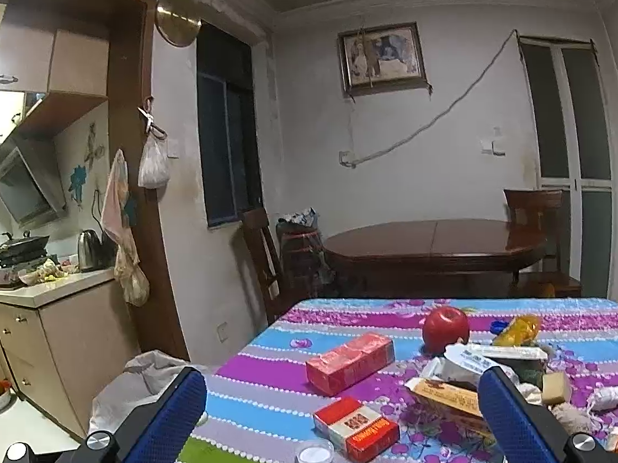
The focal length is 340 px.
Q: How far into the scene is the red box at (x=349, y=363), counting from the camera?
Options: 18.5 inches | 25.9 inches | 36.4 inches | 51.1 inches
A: 18.5 inches
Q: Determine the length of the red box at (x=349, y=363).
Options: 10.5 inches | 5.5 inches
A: 5.5 inches
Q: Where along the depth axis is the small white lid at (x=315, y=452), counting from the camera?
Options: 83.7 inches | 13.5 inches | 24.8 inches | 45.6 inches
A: 13.5 inches
